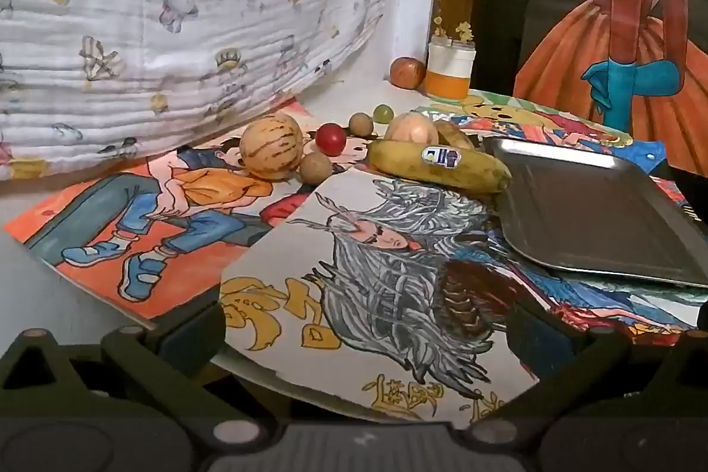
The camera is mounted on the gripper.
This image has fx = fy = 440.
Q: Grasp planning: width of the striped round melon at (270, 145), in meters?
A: I'd say 0.050 meters.
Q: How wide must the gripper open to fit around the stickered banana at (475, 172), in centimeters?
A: 3.3 centimeters
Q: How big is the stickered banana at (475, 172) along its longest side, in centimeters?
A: I make the stickered banana at (475, 172) about 12.8 centimeters.
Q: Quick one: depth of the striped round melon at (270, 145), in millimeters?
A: Depth: 329 millimeters.
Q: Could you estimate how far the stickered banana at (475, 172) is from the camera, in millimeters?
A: Looks like 358 millimeters.
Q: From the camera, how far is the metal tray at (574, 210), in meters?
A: Roughly 0.380 meters.
